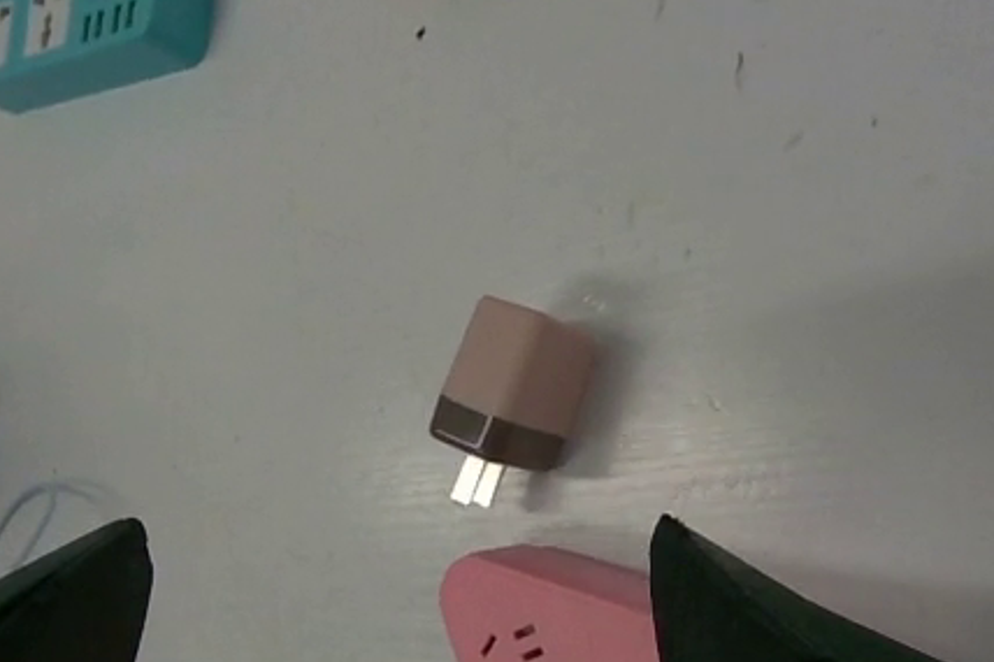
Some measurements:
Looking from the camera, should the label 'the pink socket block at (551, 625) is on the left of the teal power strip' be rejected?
Yes.
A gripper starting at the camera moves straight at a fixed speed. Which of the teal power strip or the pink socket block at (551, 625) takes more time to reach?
The teal power strip.
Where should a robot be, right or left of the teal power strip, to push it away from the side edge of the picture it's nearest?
Left.
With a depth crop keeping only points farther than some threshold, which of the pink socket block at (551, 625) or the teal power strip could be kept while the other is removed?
The teal power strip.
